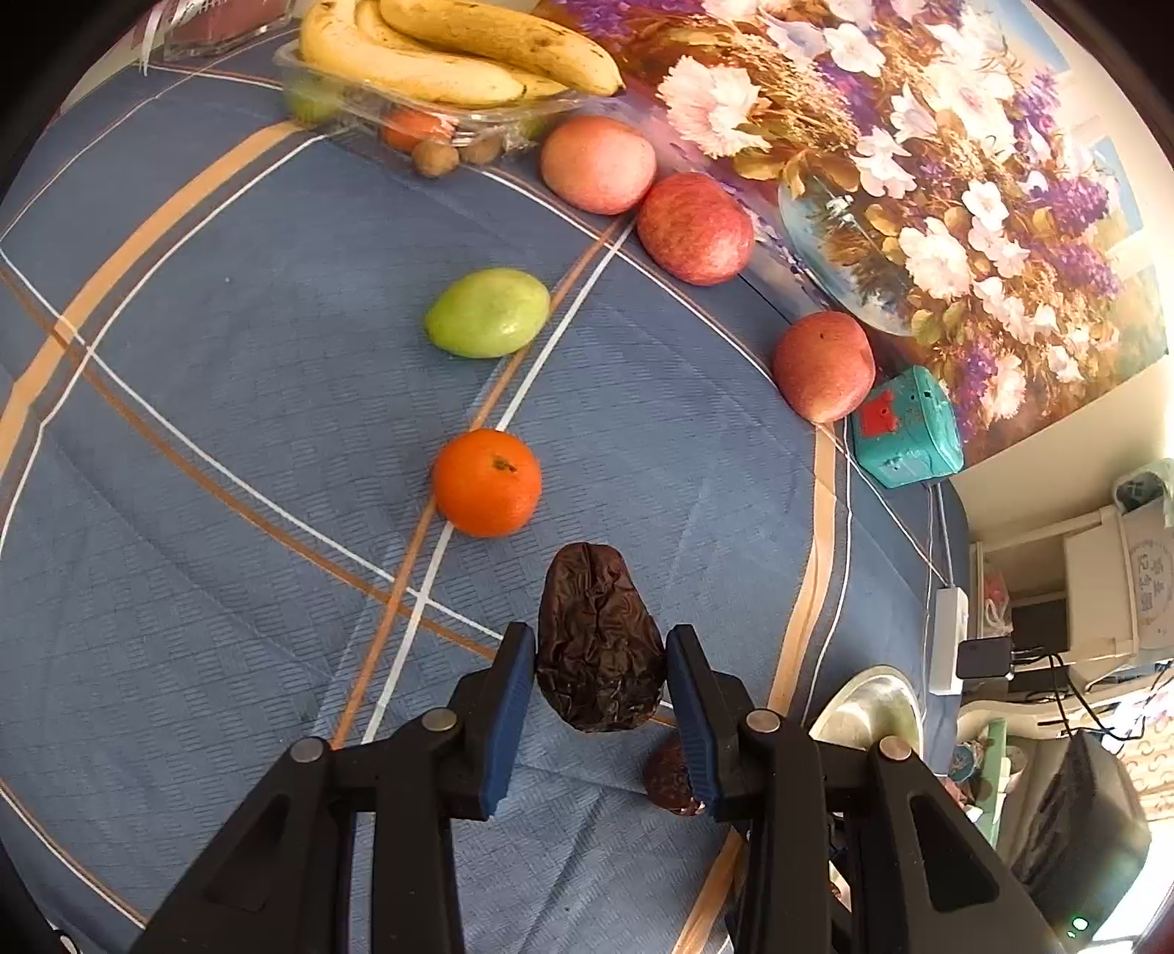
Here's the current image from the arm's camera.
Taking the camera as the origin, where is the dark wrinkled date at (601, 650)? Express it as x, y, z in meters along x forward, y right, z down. (0.114, 0.002, 0.035)
